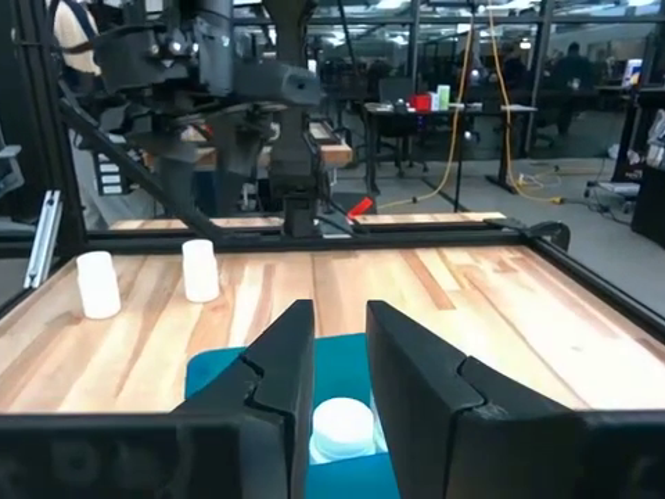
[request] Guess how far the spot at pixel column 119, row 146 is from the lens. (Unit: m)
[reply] It's 0.660 m away.
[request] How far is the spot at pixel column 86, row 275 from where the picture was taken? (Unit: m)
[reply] About 0.492 m from the camera.
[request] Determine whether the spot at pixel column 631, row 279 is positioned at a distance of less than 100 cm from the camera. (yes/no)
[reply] no
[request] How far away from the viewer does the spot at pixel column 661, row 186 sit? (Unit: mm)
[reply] It's 3129 mm away.
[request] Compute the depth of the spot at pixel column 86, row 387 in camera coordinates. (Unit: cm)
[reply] The camera is 39.9 cm from the spot at pixel column 86, row 387.
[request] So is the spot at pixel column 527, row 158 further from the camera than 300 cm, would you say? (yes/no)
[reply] yes
